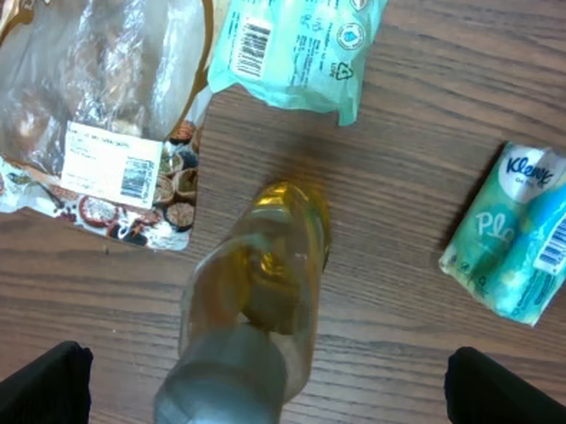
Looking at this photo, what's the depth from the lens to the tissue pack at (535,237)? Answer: Somewhere near 201 mm.
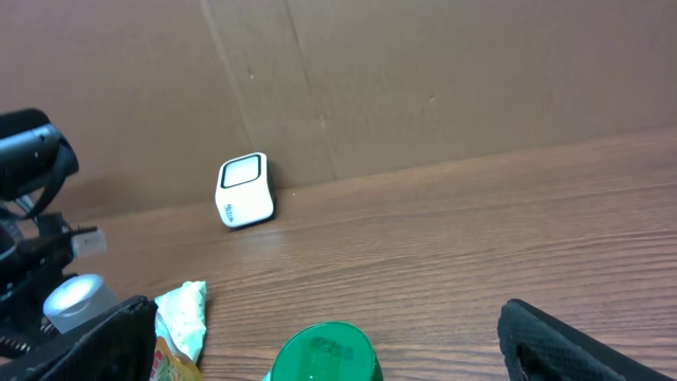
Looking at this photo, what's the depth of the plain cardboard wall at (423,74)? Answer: Somewhere near 548 mm.
